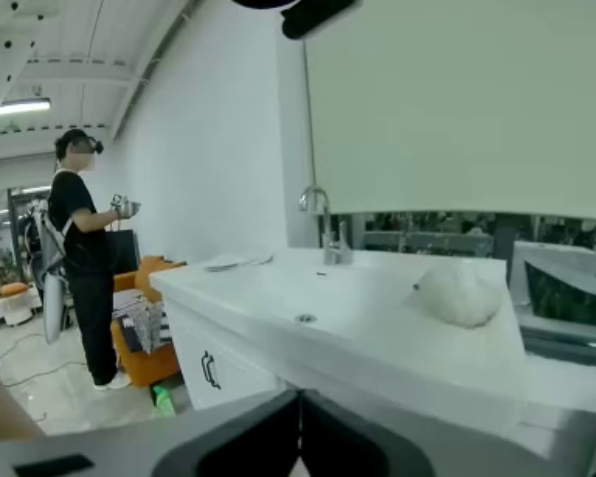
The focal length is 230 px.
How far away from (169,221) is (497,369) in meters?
2.15

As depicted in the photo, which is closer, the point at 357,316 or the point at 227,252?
the point at 357,316

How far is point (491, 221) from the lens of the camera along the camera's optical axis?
0.68 m

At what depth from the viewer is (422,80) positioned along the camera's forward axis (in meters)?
0.70

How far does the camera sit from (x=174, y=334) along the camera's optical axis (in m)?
0.79

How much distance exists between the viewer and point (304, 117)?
1037 mm

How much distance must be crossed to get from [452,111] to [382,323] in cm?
74.1

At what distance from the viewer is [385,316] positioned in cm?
37.2

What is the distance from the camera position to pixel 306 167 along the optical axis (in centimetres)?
105.4

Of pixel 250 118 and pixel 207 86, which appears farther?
pixel 207 86

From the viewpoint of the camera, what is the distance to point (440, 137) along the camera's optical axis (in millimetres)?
696

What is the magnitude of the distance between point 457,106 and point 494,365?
798mm

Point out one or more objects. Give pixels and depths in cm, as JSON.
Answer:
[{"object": "tap", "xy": [334, 250], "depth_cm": 74.7}, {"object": "counter", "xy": [362, 313], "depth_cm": 39.7}]

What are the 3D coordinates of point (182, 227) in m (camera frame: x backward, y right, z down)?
(-1.686, -0.870, -0.097)

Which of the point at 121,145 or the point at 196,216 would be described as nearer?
the point at 196,216

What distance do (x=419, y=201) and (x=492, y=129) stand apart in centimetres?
33.4

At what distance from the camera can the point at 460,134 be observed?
0.65 m

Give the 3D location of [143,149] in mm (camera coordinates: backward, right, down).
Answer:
(-2224, -1622, -977)
